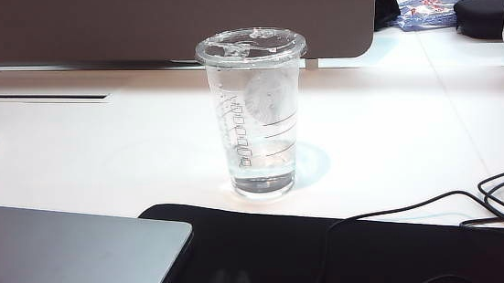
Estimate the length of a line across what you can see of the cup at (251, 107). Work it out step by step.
Actual size ≈ 16.1 cm
Endpoints: (251, 28), (251, 197)
Size in the image = 197 - 28 = 169 px
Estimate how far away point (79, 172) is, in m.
0.470
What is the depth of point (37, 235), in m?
0.336
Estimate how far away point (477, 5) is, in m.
0.854
